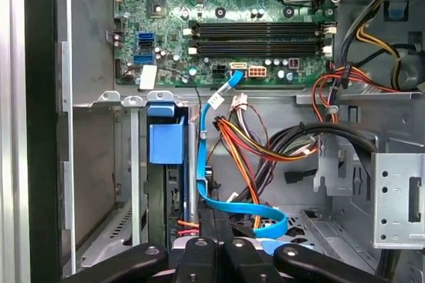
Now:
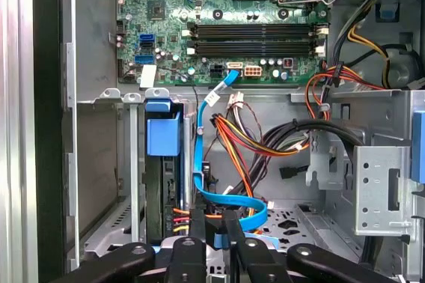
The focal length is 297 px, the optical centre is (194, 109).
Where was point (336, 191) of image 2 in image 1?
[344, 197]
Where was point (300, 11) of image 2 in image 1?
[306, 9]
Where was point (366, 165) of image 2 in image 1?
[385, 174]
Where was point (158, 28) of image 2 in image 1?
[157, 26]
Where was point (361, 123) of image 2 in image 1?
[372, 127]
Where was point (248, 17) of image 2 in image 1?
[251, 15]
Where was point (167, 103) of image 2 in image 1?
[172, 107]
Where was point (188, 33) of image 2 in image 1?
[189, 32]
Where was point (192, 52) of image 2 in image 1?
[194, 51]
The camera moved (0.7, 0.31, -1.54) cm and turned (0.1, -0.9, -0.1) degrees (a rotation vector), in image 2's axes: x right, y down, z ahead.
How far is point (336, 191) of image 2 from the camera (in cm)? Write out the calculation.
Match in image 1: (344, 197)
Lens distortion: small
Without the rotation = (344, 197) rotated by (-0.1, 0.9, 0.1) degrees = (350, 199)
Disparity in x = 350 - 336 = 14 px
Pixels from centre = 350 - 194 = 156 px
Depth = (focal length * move right - pixels from centre * move ahead) / disparity = (297 * 0.7 - 156 * (-1.54)) / 14 = (207.9 - (-240.24)) / 14 = 448.14 / 14 = 32.0 cm
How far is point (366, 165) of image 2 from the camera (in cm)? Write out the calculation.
Match in image 1: (385, 174)
Lens distortion: small
Without the rotation = (385, 174) rotated by (-0.1, 0.9, 0.1) degrees = (392, 176)
Disparity in x = 392 - 366 = 26 px
Pixels from centre = 392 - 194 = 198 px
Depth = (focal length * move right - pixels from centre * move ahead) / disparity = (297 * 0.7 - 198 * (-1.54)) / 26 = (207.9 - (-304.92)) / 26 = 512.82 / 26 = 19.7 cm
